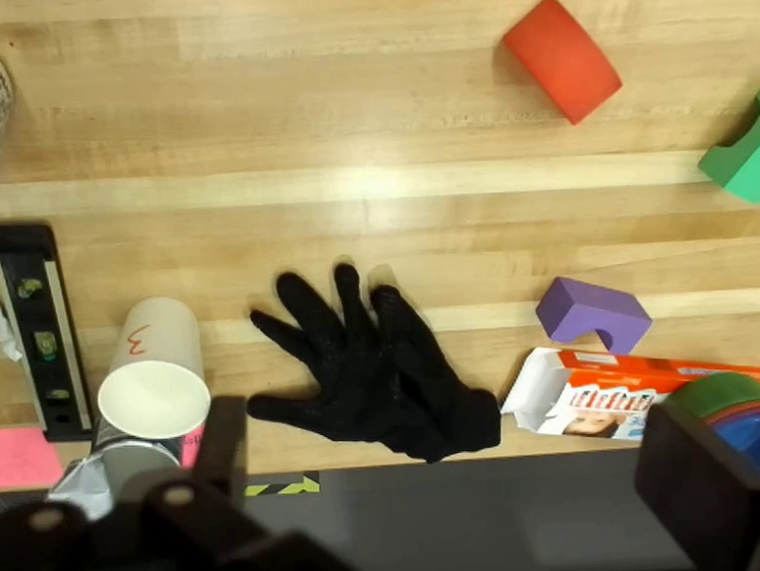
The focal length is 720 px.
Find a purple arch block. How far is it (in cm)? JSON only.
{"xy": [594, 309], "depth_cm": 56.9}
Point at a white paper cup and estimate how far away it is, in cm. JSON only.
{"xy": [163, 338], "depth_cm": 51.6}
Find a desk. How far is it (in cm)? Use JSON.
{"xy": [274, 209], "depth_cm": 52.7}
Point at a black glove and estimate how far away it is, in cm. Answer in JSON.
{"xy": [363, 376], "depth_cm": 59.4}
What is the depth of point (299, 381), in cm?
64.6
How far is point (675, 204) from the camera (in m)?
0.557
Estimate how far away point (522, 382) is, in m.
0.645
